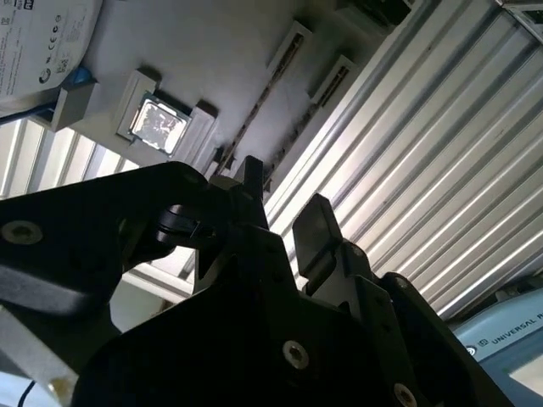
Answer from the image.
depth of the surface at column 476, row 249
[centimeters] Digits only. 31.9
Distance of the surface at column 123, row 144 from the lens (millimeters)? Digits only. 266
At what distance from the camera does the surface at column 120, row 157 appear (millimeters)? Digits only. 279
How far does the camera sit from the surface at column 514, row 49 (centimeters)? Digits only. 23.4
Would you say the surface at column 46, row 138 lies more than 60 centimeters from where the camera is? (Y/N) N
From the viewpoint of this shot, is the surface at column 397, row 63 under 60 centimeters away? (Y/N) Y
